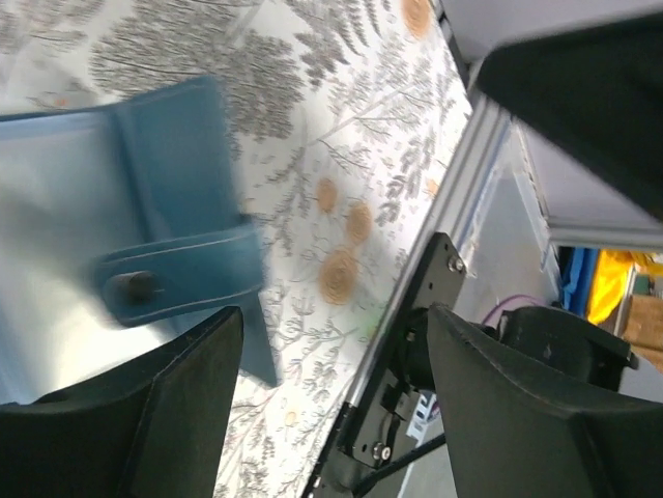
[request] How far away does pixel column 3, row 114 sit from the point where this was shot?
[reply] 160mm
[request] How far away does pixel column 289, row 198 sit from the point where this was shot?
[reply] 265mm
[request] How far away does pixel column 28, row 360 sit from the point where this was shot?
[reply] 172mm
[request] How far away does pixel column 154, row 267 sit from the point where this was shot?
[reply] 138mm
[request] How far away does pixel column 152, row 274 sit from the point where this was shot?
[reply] 139mm
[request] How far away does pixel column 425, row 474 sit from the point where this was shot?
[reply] 422mm
